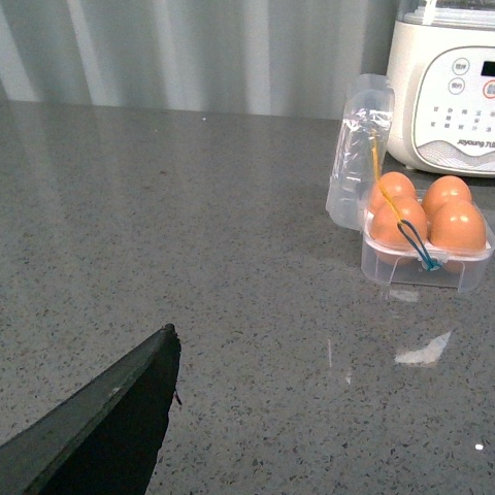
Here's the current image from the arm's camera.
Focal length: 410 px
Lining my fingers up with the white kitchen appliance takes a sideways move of 16.8 centimeters right.
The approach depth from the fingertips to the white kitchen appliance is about 38.5 centimeters.
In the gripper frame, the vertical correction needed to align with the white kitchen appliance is 2.0 centimeters up.
